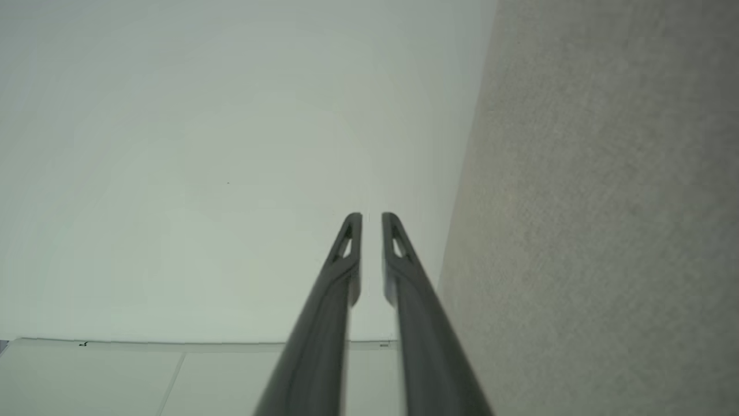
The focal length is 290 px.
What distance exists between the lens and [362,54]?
0.515 m

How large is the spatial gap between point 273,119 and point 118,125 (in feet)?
1.083

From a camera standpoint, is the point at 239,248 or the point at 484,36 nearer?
the point at 484,36

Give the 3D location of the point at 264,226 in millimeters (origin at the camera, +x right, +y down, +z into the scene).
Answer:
(-266, 53, 724)

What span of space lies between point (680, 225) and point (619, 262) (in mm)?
37

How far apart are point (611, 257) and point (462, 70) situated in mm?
485

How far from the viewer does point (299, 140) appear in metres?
0.603

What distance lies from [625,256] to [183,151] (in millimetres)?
725

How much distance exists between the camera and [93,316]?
0.891m

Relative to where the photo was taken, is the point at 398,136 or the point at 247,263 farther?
the point at 247,263

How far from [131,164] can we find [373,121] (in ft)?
1.804

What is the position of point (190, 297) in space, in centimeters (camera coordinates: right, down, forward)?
(-54.7, 28.3, 85.3)

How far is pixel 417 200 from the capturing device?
2.265 ft

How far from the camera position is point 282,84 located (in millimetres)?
541

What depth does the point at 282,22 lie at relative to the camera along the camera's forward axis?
1.596ft

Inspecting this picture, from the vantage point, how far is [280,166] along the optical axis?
2.081 feet

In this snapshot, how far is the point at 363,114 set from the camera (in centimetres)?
57.5

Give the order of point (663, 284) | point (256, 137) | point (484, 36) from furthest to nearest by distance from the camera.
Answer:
1. point (256, 137)
2. point (484, 36)
3. point (663, 284)

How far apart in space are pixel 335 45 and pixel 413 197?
0.366 m

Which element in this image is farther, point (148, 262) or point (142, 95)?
point (148, 262)

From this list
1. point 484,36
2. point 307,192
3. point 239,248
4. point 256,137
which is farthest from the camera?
point 239,248

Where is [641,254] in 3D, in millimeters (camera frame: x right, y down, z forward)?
(121, 22, 120)

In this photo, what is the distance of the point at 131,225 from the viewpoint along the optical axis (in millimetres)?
705
